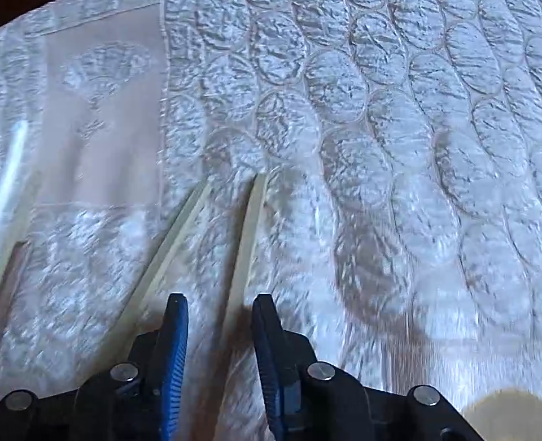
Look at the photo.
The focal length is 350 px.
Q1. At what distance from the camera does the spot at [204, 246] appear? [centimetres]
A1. About 14.4 centimetres

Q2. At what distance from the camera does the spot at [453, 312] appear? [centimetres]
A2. About 11.8 centimetres

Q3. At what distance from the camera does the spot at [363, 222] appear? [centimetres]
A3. About 14.0 centimetres

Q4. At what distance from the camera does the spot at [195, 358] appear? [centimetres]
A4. About 12.3 centimetres

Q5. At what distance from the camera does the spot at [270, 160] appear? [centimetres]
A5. About 15.7 centimetres

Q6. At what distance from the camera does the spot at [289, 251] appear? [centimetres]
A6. About 13.8 centimetres

